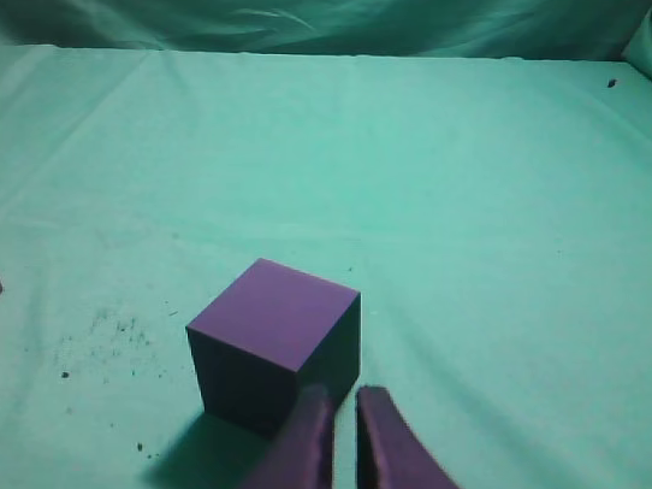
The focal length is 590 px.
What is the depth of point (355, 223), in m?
0.405
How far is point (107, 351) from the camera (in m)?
0.313
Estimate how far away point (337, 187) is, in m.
0.442
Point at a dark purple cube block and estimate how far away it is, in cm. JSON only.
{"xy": [272, 343], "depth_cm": 24.0}
